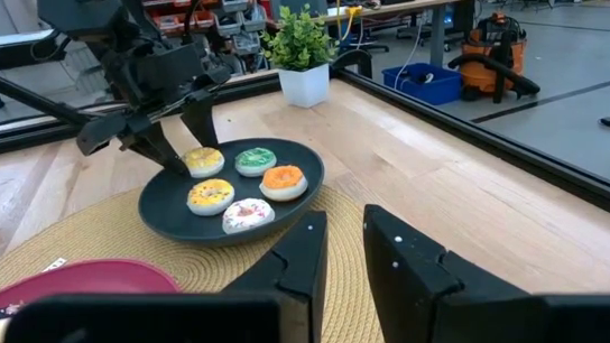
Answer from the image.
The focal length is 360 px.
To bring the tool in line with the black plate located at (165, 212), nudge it left.
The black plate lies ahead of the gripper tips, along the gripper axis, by 22.8 cm.
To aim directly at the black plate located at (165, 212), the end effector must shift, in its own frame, down.
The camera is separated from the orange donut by 38.2 cm.
